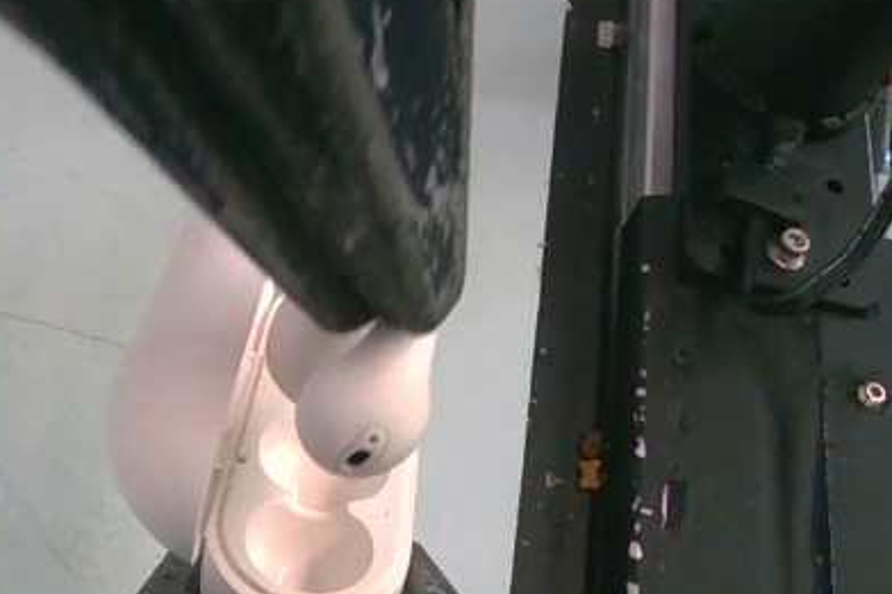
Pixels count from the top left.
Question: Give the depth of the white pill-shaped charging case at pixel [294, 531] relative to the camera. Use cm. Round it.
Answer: 11 cm

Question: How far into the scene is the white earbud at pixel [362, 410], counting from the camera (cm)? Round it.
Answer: 9 cm

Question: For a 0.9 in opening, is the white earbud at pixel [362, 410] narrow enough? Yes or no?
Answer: Yes

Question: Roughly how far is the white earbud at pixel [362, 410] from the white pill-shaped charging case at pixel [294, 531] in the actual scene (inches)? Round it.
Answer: 1 in

